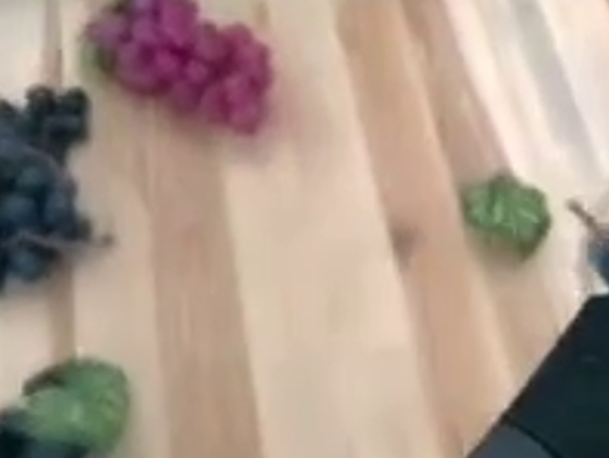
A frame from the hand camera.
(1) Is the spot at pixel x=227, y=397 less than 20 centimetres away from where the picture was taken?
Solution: nope
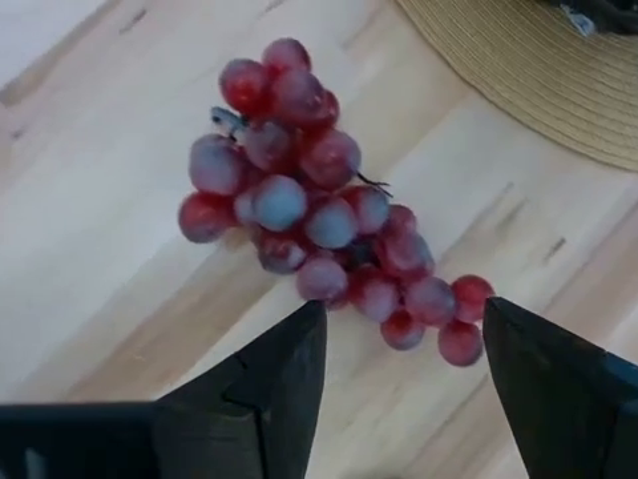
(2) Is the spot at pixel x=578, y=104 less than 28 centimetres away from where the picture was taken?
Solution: yep
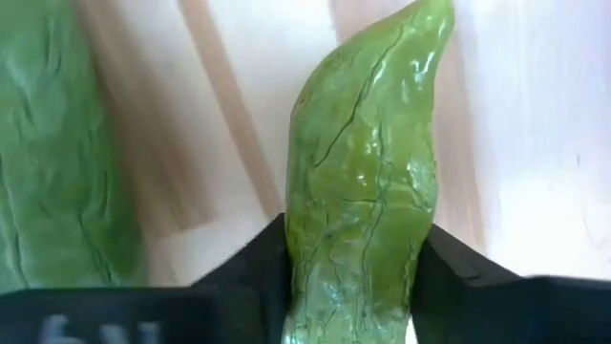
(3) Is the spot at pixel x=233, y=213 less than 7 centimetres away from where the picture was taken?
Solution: nope
